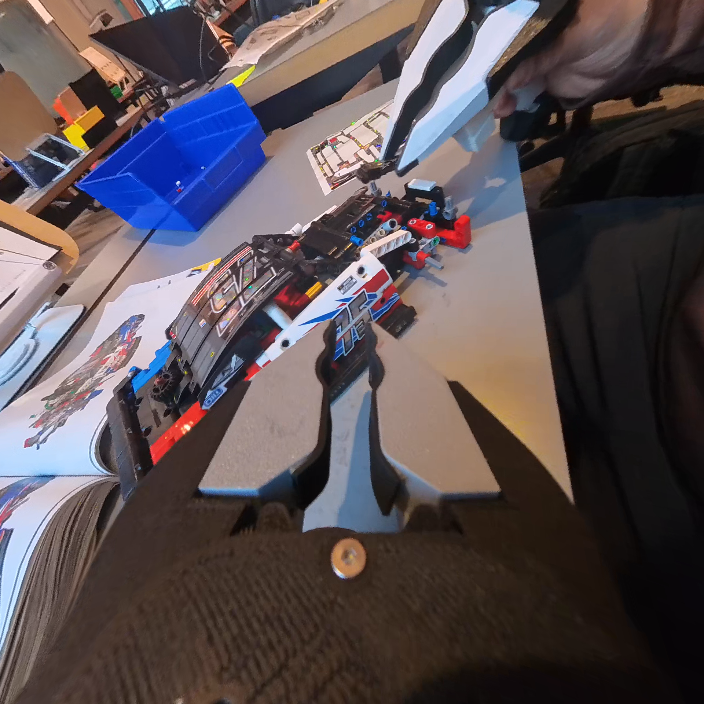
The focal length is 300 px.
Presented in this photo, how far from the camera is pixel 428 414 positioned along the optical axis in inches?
3.24

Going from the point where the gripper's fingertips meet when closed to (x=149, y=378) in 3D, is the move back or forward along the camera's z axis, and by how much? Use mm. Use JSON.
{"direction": "forward", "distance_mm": 58}

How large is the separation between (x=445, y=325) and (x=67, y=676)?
0.636 ft

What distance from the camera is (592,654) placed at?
0.133 feet

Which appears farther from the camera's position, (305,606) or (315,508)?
(315,508)

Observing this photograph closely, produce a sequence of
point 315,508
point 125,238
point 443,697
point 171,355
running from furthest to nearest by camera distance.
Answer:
point 125,238 > point 171,355 > point 315,508 > point 443,697

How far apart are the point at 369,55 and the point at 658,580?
68.2cm

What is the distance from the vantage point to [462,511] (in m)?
0.060

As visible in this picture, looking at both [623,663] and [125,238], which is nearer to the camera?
[623,663]

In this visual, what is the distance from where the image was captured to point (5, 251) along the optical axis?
1.271 feet

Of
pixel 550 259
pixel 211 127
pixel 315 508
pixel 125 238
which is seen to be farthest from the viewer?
pixel 125 238

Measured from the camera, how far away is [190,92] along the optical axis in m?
0.701

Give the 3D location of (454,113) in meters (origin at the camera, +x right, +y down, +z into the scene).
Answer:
(0.063, -0.146, 0.181)

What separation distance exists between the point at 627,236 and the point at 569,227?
0.049 metres

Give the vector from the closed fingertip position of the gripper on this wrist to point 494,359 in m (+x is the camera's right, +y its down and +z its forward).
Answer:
(0.082, 0.019, 0.017)

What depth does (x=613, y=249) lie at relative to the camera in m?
0.267

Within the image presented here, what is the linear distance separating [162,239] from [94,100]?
432.8cm

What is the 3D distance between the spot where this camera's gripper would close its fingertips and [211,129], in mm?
595

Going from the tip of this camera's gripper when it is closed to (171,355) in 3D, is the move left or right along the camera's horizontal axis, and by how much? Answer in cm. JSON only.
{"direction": "left", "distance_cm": 12.2}

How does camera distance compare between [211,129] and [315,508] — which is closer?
[315,508]

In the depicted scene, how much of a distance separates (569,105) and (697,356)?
218 mm

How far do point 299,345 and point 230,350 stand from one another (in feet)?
0.234

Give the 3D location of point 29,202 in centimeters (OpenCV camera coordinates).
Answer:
(-154.3, -71.6, 141.2)

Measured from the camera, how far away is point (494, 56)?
6.56 inches

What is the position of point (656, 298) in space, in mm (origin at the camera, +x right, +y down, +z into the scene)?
(239, -42, 232)

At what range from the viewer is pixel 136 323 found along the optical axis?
0.371m

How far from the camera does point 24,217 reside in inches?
16.41
